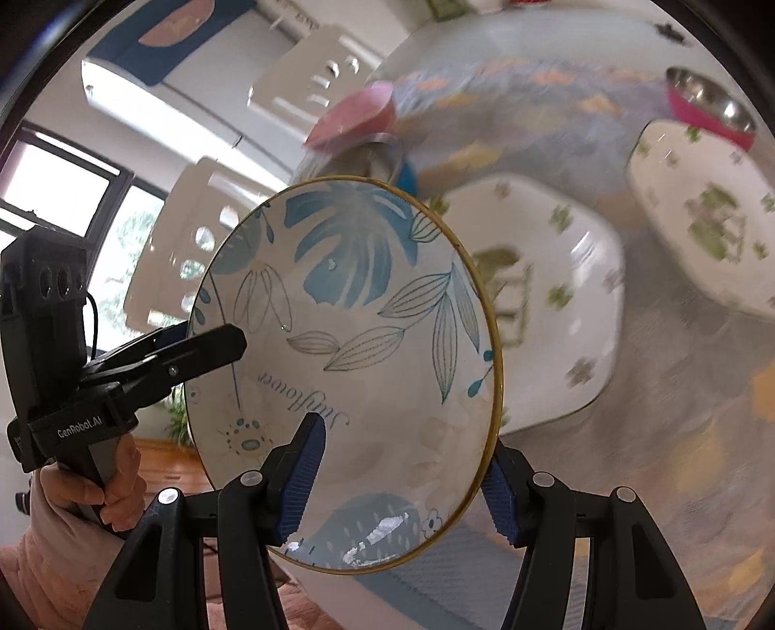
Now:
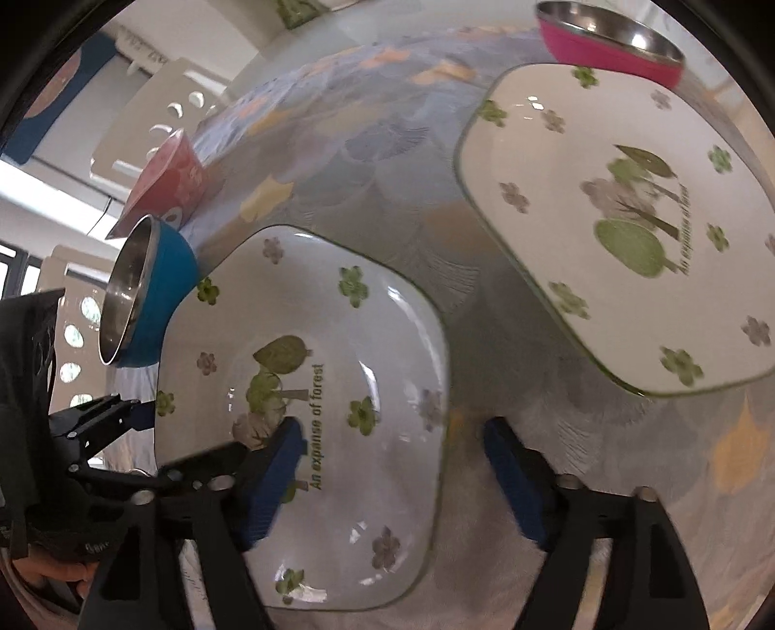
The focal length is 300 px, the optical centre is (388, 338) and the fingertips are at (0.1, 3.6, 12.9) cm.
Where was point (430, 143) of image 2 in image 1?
[600, 155]
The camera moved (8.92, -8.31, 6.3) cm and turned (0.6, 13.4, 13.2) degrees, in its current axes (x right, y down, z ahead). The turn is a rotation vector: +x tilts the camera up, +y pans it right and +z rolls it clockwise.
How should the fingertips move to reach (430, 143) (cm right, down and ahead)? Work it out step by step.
Match in image 1: (600, 155)
Lens distortion: too large to triangulate
Depth ≈ 19.1 cm
Right of the camera ≈ 3.2 cm
Down from the camera ≈ -14.8 cm
Offset = (right, down, depth) − fingertips = (3.2, -14.8, 19.1) − (0.1, 3.6, 12.9) = (3.1, -18.4, 6.2) cm
Would closing now pinch that exact spot? no
